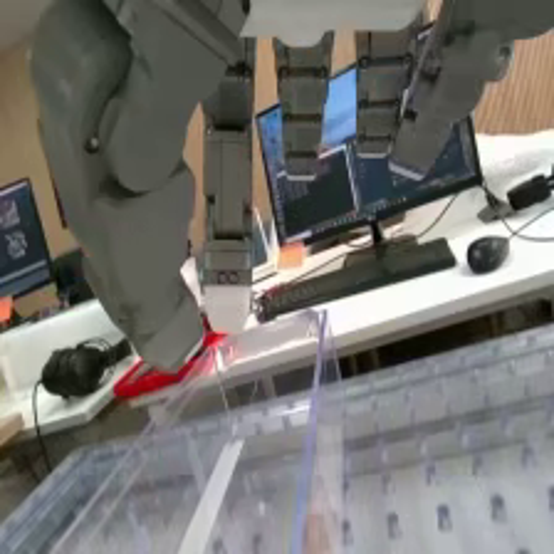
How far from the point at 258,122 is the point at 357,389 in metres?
0.858

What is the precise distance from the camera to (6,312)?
132.7 cm

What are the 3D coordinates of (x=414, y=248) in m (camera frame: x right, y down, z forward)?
(0.328, -0.051, 0.831)

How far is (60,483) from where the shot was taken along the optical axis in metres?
0.329

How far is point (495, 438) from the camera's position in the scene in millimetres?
198

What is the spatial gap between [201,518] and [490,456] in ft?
0.593

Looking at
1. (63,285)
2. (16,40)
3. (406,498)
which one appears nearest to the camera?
(406,498)

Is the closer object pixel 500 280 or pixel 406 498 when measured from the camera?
pixel 406 498

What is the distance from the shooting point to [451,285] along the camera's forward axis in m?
0.604

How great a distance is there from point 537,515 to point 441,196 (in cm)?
80.1

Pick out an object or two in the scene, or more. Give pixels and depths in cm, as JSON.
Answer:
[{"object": "desk", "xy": [463, 290], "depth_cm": 56.7}]

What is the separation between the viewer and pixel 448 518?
168mm

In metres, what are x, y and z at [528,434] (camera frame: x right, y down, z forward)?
(0.142, 0.068, 0.192)

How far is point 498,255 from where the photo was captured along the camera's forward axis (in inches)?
23.41

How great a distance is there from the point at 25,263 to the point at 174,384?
106.0cm

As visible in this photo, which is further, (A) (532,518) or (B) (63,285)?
(B) (63,285)

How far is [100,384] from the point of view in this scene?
0.822 metres

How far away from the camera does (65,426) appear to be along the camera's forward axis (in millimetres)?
720
